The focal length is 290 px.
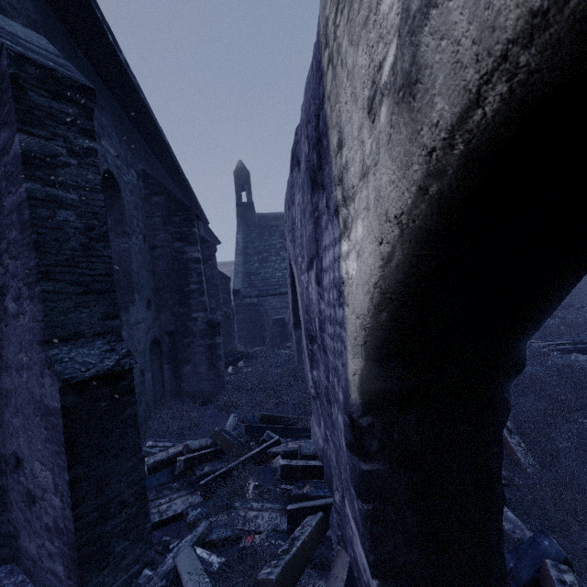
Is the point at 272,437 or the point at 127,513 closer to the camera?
the point at 127,513

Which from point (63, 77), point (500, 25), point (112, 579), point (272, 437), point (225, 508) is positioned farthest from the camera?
point (272, 437)

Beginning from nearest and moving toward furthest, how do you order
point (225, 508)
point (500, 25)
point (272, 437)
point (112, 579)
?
point (500, 25)
point (112, 579)
point (225, 508)
point (272, 437)

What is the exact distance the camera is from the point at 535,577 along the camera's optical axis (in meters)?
2.14

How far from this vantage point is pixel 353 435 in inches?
66.1

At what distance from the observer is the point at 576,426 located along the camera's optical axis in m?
4.36

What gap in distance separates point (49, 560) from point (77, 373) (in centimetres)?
182

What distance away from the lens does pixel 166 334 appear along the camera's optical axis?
24.8 feet

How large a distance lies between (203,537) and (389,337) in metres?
3.41

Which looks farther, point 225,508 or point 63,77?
point 225,508

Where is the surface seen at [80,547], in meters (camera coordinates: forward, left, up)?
(2.40, 1.75, -2.08)

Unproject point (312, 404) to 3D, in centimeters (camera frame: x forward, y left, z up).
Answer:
(475, -30, -179)

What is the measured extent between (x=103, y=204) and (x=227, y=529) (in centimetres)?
376

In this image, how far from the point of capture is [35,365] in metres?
2.62

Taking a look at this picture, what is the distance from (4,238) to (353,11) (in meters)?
3.68

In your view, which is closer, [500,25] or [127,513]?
[500,25]

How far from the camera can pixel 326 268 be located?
2.07 metres

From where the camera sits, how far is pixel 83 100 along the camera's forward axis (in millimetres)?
2953

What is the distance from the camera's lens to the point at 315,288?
276 centimetres

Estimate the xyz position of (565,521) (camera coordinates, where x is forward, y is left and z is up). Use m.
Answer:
(2.61, -2.42, -2.03)

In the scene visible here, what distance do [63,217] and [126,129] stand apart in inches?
210

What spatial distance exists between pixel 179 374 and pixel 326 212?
7035mm

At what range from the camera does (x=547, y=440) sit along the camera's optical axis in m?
4.21
